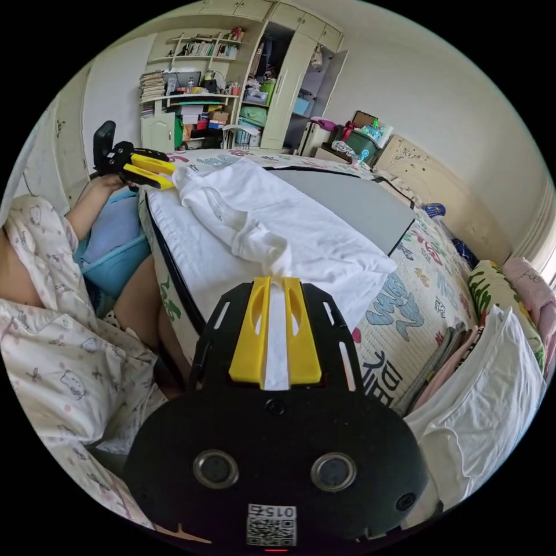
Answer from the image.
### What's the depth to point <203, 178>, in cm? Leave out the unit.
56.6

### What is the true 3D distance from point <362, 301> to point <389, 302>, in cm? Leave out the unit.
15.2

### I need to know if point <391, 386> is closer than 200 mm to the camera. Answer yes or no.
no

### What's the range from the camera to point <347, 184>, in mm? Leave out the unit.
1122

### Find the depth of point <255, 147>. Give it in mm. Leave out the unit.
3465

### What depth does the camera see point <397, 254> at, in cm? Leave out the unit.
68.5

